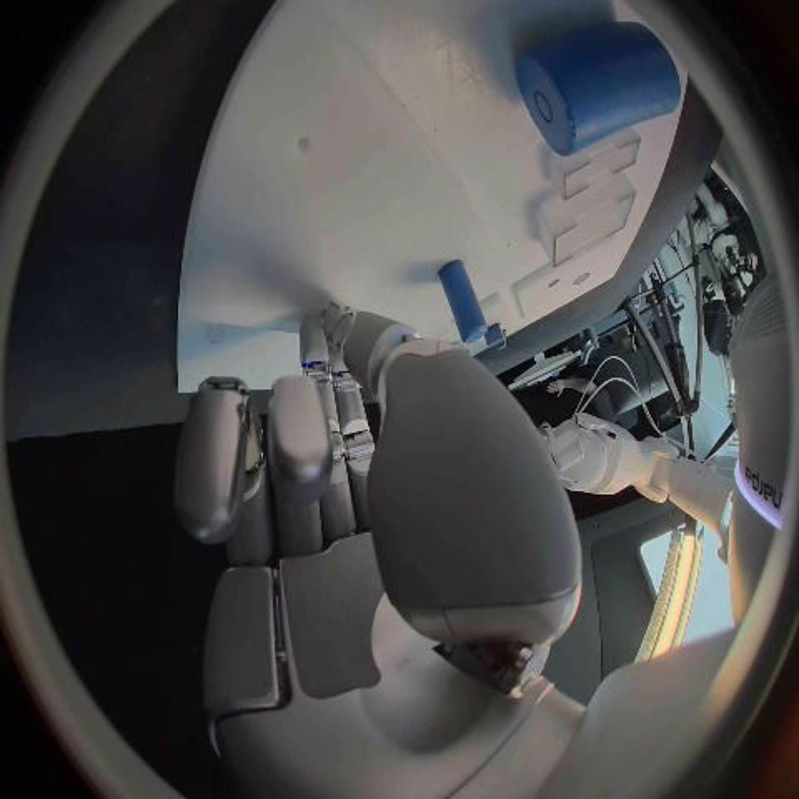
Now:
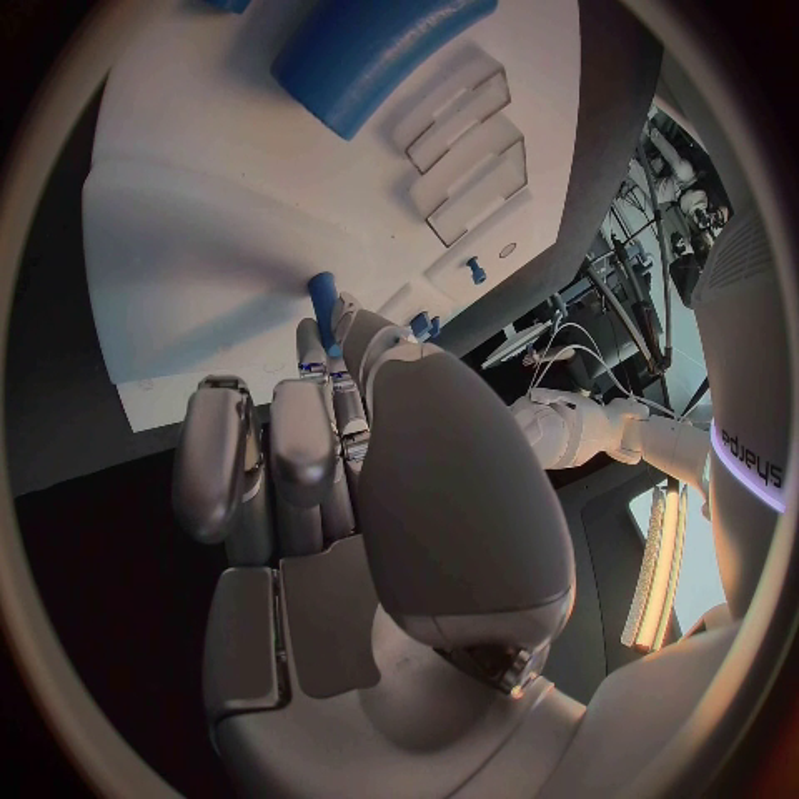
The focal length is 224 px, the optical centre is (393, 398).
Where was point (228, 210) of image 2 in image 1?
[402, 157]
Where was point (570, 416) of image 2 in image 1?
[610, 445]
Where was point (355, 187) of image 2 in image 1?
[507, 189]
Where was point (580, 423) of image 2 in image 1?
[618, 453]
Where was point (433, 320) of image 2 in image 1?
[503, 332]
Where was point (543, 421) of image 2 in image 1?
[585, 444]
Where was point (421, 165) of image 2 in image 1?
[568, 192]
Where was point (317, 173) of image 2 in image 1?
[488, 163]
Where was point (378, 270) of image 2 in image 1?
[485, 273]
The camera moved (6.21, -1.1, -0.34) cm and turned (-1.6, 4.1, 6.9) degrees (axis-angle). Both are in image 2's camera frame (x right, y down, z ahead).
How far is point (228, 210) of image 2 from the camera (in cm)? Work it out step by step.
Match in image 1: (402, 157)
Lens distortion: too large to triangulate
Depth by eye ~ 6.9 cm
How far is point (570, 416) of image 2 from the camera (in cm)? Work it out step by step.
Match in image 1: (610, 445)
Lens distortion: too large to triangulate
Depth by eye ~ 29.6 cm
